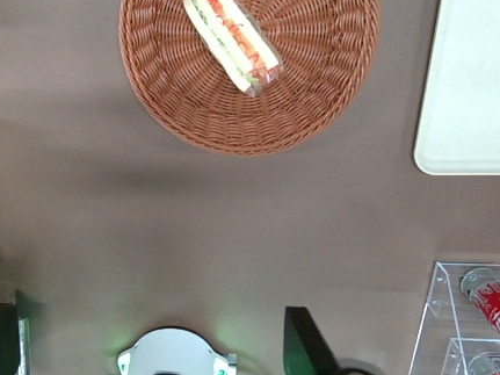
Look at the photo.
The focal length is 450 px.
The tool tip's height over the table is 46.0 cm.
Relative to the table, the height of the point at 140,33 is 3.8 cm.
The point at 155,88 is 4.2 cm above the table.
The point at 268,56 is 12.2 cm above the table.
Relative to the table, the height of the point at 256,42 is 11.0 cm.
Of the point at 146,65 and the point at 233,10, the point at 146,65 is lower.
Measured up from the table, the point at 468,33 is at 0.0 cm.
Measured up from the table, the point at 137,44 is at 4.7 cm.
